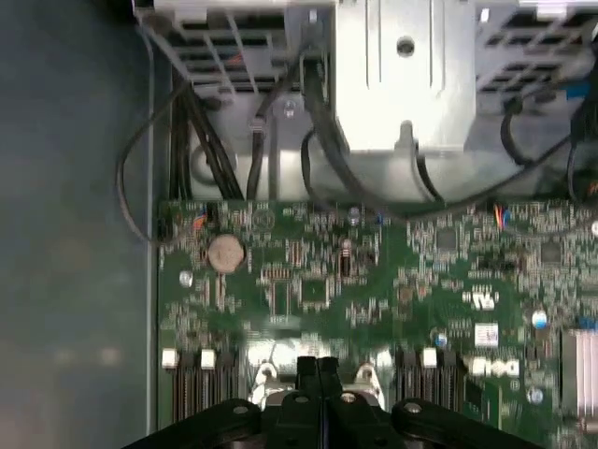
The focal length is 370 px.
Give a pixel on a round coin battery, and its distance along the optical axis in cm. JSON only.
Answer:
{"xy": [225, 253], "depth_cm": 20.4}

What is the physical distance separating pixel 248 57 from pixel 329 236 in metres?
0.10

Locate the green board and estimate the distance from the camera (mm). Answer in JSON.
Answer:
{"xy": [308, 282], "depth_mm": 208}

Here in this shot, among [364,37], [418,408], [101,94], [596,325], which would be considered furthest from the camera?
[596,325]

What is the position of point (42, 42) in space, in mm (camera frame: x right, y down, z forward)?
(-83, -61, 120)

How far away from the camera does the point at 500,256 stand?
0.20 m

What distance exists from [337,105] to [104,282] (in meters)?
0.12

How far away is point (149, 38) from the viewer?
0.653 ft

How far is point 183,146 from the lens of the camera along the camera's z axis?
225 mm

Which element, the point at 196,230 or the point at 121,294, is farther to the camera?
the point at 196,230

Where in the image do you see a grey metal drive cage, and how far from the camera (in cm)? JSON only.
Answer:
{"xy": [402, 84], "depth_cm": 12.7}

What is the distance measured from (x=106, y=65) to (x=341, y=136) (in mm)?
110

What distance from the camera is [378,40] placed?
0.417 ft

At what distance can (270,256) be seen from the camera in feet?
0.69

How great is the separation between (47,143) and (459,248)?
0.646 feet

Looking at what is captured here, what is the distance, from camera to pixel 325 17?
0.14 m

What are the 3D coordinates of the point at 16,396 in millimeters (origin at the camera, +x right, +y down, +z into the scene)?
(-84, 50, 110)

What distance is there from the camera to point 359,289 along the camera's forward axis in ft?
0.68

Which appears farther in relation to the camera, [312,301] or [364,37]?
[312,301]

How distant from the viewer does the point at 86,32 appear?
0.14m
